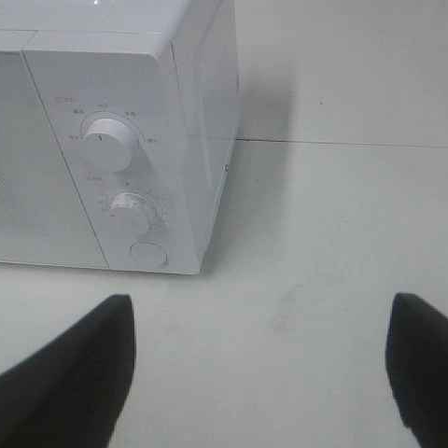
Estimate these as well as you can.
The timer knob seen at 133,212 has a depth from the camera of 383 mm.
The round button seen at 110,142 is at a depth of 334 mm.
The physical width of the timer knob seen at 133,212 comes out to 37 mm.
